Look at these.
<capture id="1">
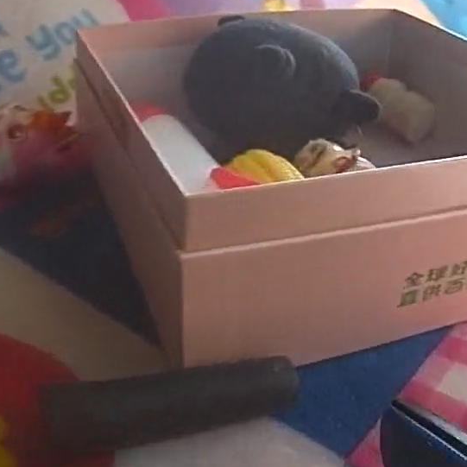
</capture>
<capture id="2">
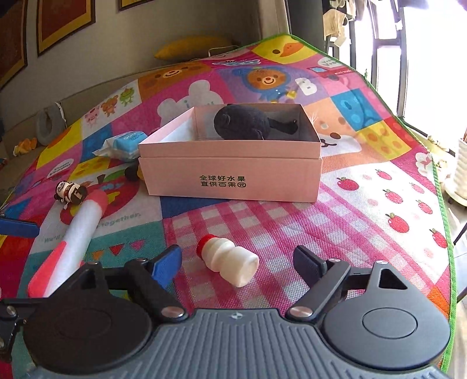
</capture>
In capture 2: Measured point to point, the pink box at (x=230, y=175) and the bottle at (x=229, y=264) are 103mm apart.
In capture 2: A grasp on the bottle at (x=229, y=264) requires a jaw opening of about 23mm.
